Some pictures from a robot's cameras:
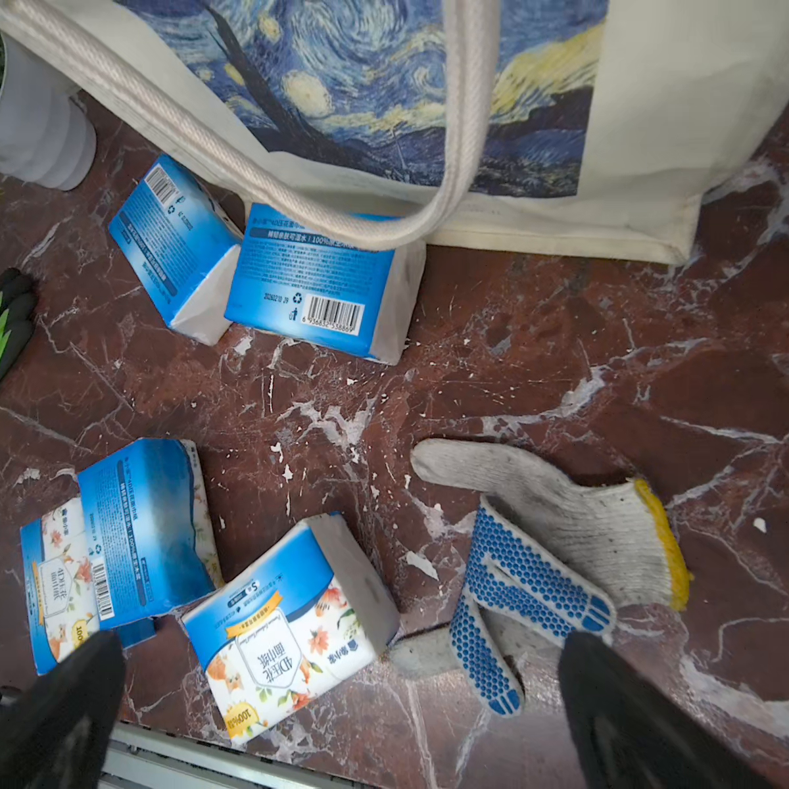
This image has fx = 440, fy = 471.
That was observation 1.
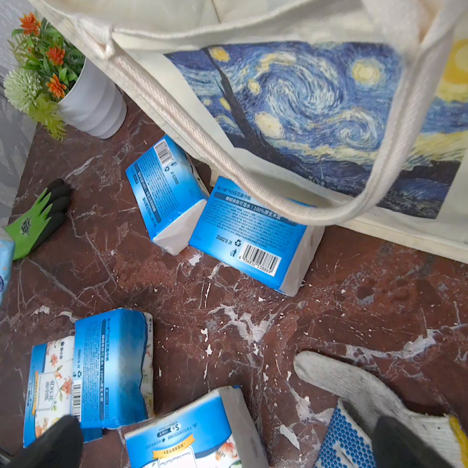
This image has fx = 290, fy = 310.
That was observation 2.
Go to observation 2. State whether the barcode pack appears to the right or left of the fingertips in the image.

left

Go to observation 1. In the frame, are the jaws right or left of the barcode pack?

right

